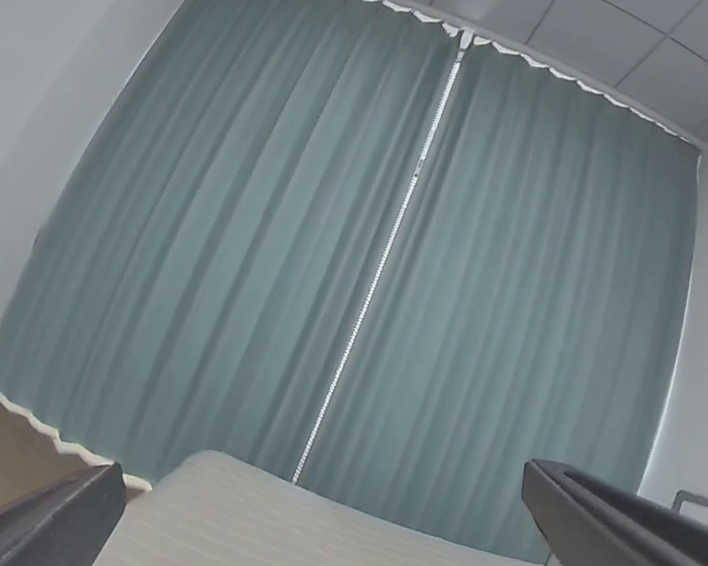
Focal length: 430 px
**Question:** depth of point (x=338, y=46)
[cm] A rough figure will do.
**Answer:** That's 221cm.

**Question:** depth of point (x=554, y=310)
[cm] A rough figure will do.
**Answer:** That's 203cm.

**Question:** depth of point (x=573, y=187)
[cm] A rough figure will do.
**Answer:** That's 216cm.

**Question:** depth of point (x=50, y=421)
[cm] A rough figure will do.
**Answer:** That's 174cm.

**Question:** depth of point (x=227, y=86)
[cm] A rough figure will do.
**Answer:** That's 211cm.

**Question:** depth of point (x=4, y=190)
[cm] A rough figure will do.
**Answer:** That's 154cm.

